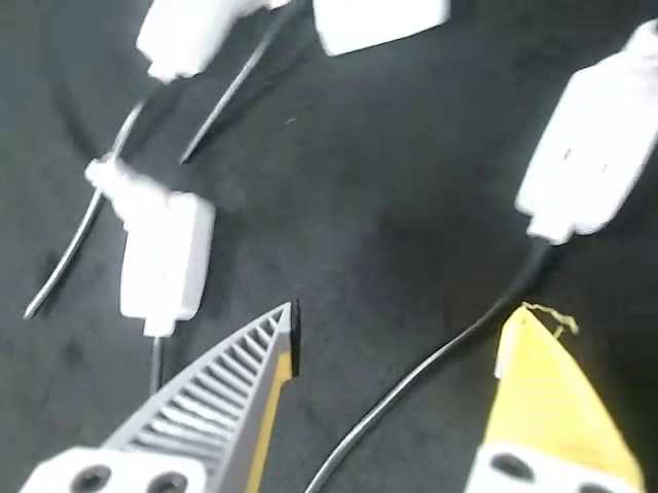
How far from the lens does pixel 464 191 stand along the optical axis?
17.0 cm

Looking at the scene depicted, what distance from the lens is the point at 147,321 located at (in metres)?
0.186

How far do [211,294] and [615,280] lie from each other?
0.148 metres

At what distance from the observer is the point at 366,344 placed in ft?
0.570

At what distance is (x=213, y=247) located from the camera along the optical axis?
0.645ft

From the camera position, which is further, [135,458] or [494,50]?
[494,50]

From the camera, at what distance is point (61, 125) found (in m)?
0.229

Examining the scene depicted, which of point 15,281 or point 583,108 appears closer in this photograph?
point 583,108

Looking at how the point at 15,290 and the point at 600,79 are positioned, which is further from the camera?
the point at 15,290

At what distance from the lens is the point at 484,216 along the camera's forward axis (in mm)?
167

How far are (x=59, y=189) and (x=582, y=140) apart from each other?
222mm

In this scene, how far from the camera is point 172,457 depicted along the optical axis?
0.074 metres

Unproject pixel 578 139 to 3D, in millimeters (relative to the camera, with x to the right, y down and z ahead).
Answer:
(87, -34, 158)

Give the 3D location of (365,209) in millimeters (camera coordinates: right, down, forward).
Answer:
(18, -12, 180)

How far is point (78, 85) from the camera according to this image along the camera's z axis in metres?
0.230

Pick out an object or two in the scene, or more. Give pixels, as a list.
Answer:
- thin black cord (411, 381)

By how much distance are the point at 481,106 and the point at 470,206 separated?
0.124ft

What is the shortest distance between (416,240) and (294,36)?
0.102 m
